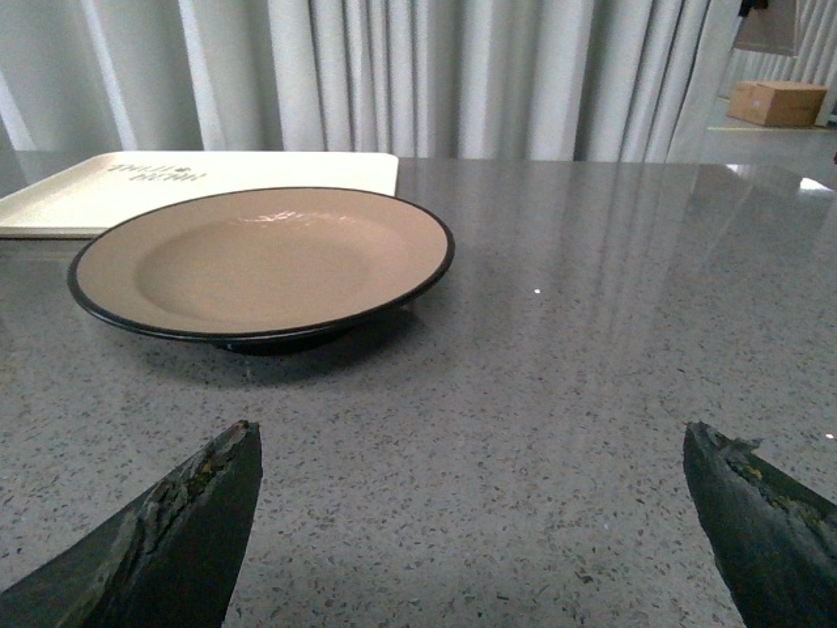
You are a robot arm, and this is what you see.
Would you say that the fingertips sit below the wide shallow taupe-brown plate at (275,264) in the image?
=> Yes.
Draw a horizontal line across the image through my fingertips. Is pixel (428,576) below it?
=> Yes.
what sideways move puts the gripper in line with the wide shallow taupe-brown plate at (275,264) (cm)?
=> Should be 10.9cm to the left.
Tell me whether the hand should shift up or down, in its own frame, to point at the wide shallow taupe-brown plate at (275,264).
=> Move down.
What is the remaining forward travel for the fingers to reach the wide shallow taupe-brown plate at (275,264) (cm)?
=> Something like 25.7cm.
